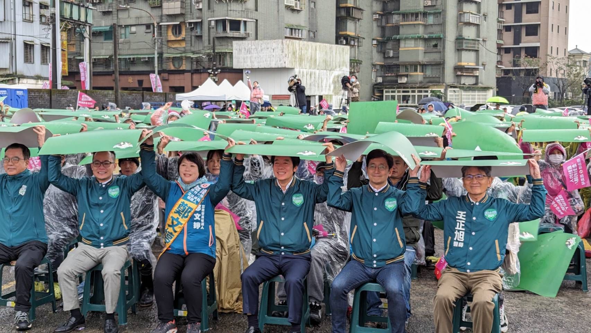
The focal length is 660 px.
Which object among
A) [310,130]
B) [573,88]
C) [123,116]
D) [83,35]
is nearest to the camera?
[310,130]

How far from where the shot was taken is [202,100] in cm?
2873

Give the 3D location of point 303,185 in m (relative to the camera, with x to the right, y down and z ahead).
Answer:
(0.07, 0.16, 5.59)

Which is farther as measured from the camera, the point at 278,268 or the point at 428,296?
the point at 428,296

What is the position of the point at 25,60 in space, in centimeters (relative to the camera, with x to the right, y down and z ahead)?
(-1755, -691, 4272)

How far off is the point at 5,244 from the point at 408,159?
3.63 m

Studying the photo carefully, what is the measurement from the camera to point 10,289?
6613mm

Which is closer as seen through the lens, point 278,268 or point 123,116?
point 278,268

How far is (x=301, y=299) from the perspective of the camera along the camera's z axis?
513 centimetres

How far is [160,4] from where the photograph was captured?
53812mm

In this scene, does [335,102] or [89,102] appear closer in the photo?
[89,102]

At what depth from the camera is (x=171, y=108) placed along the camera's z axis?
13.6 m

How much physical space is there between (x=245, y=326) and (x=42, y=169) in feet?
7.49

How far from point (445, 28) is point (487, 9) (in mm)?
9130

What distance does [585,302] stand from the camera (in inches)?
250

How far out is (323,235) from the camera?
5.97 meters

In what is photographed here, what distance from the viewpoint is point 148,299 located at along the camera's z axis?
620 cm

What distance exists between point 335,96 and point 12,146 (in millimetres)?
50576

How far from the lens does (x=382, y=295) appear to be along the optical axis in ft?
18.6

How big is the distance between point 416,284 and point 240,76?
44730 millimetres

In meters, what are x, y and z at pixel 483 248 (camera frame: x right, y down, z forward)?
(1.43, 0.62, 4.98)

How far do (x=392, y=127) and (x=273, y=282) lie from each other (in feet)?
7.99

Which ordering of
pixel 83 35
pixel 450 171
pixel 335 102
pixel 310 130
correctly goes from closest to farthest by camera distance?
1. pixel 450 171
2. pixel 310 130
3. pixel 83 35
4. pixel 335 102
